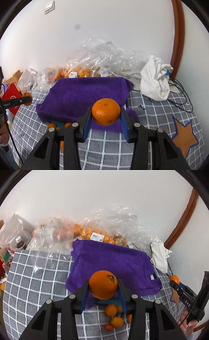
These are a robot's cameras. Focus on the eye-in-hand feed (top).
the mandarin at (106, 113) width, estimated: 4.0 cm
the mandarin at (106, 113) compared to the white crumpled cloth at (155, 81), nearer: the mandarin
